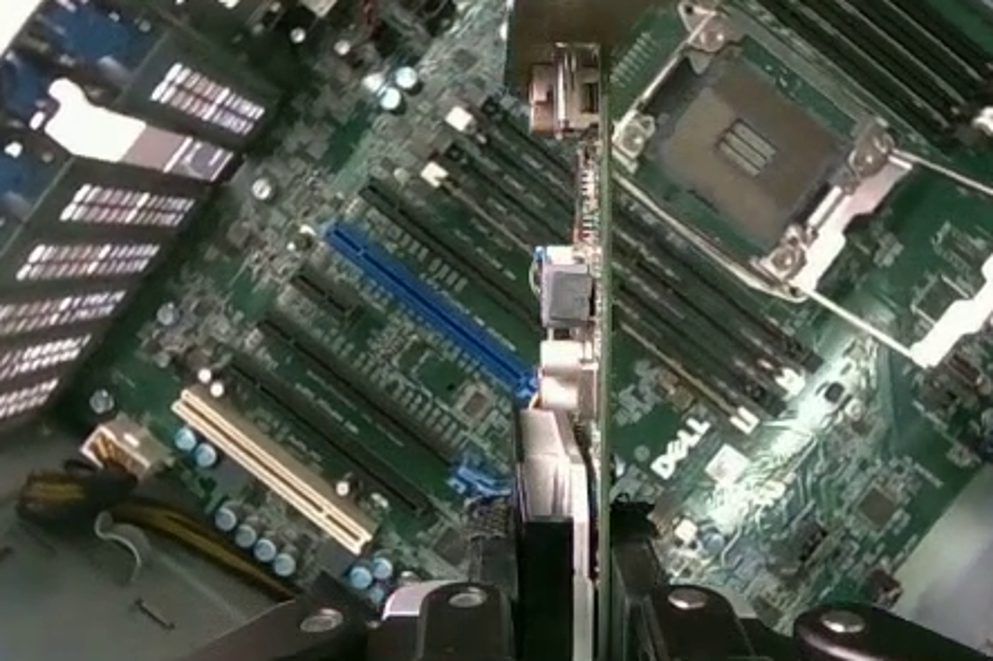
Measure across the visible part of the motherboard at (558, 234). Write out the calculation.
True span ~ 30.3 cm
Opposite edges: (272, 19), (936, 519)
Span in pixels = sqrt((936 - 272)**2 + (519 - 19)**2) = 831 px
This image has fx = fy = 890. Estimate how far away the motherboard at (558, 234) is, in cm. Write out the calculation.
Depth = focal length * true span / span in pixels = 890 * 30.3 / 831 = 32.5 cm
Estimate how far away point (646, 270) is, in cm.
32.0
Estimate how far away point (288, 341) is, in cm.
31.8
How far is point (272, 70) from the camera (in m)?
0.314
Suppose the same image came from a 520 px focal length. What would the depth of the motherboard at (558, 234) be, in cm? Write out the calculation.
Depth = focal length * true span / span in pixels = 520 * 30.3 / 831 = 19.0 cm
